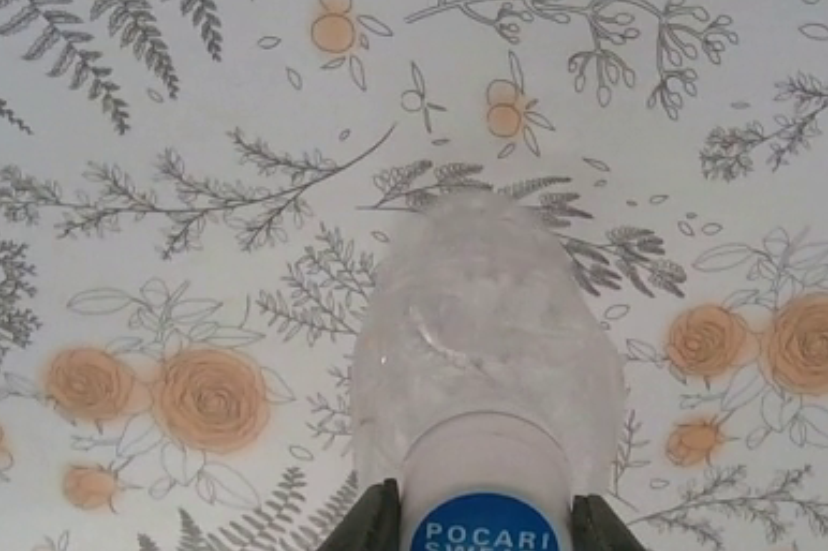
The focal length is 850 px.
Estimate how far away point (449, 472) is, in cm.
13.5
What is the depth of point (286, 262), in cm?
27.9
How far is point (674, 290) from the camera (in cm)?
29.2
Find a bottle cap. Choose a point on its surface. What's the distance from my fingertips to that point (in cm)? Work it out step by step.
Where the fingertips would meet: pixel (491, 506), depth ≈ 14.9 cm
Bottle cap: pixel (485, 474), depth ≈ 13.4 cm
Ahead = object depth − fingertip depth = 13.4 − 14.9 = -1.5 cm
Right of the fingertips ≈ -0.1 cm
Down from the fingertips ≈ -0.7 cm
Straight-line distance = √(ahead² + right² + down²) = √((-1.5)² + (-0.1)² + (-0.7)²) = 1.7 cm
